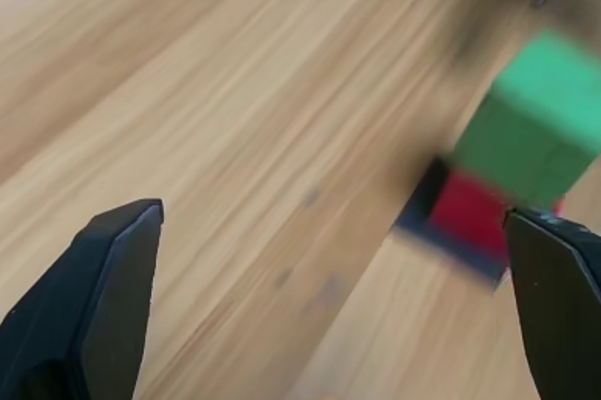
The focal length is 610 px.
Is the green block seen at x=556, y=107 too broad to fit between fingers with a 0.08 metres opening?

no

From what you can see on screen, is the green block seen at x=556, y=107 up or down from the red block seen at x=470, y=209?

up

